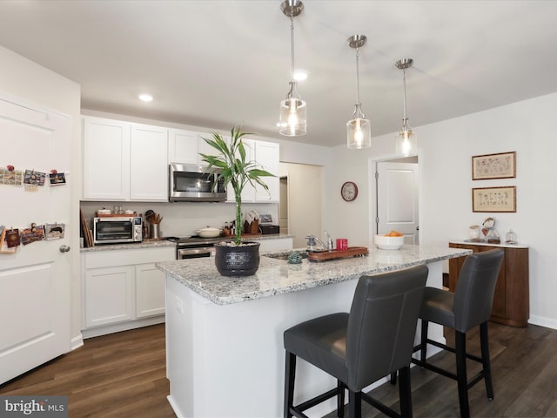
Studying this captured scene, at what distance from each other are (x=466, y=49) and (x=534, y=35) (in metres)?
0.40

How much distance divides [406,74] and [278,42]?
4.05 ft

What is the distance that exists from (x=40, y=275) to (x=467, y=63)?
12.6 feet

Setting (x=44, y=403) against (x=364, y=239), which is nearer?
(x=44, y=403)

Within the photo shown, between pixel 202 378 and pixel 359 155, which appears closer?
pixel 202 378

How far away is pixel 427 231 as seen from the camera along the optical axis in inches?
169

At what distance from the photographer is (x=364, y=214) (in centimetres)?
512

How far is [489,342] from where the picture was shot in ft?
9.43

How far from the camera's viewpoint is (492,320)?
3.43 m

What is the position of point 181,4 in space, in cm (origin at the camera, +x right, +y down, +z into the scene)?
(-56, -117, 178)

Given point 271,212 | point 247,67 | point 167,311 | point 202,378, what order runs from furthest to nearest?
point 271,212 > point 247,67 > point 167,311 > point 202,378

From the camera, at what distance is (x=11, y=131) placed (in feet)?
7.47

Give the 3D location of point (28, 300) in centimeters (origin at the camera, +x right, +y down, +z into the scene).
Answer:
(-194, 71, 240)

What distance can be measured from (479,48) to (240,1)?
5.73ft

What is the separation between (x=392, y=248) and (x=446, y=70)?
1.57 m

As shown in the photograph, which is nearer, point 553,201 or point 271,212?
point 553,201

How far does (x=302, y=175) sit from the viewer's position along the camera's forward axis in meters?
6.31

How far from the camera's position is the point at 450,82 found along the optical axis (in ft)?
9.39

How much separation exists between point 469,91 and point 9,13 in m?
3.72

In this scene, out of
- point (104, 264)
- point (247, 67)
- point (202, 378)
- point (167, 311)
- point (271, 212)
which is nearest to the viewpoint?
point (202, 378)

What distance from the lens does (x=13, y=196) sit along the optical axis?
2.30m

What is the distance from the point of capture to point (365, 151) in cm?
509

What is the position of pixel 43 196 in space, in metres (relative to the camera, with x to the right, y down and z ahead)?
(-1.91, -0.10, 2.52)
